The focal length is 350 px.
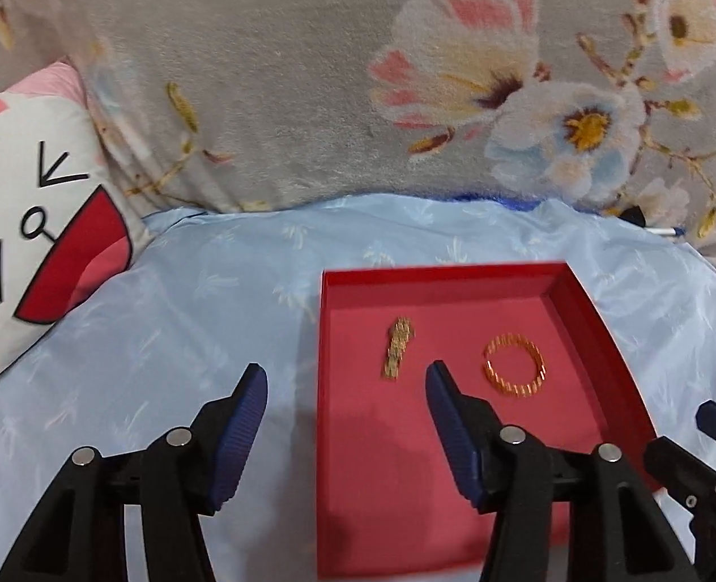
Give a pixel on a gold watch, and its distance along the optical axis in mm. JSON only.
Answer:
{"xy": [396, 347], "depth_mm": 289}

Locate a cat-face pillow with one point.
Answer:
(4, 243)

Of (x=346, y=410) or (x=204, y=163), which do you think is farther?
(x=204, y=163)

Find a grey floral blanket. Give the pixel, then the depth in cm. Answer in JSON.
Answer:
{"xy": [344, 51], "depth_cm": 28.2}

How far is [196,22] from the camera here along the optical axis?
24.6 cm

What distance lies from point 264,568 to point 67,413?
0.228m

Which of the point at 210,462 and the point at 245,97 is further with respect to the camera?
the point at 245,97

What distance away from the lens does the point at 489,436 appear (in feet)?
0.256

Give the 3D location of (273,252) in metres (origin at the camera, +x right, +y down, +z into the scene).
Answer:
(-0.092, -0.042, 0.371)

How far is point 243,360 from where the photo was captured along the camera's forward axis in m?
0.282

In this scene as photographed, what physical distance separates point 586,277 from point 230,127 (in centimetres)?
43.9

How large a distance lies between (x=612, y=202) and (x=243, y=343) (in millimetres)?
518

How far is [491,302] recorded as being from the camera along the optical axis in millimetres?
332

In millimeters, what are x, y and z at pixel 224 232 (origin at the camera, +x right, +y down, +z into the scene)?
(-163, -71, 401)

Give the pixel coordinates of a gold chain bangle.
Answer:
(514, 372)

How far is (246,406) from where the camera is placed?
9.5 centimetres

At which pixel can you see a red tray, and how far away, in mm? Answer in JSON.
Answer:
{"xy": [622, 362], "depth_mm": 218}

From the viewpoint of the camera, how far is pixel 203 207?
446mm

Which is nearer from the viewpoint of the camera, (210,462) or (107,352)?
(210,462)

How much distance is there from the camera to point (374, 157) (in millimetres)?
389

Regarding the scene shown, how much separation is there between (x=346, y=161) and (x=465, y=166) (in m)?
0.145

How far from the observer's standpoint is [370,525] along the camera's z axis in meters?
0.192
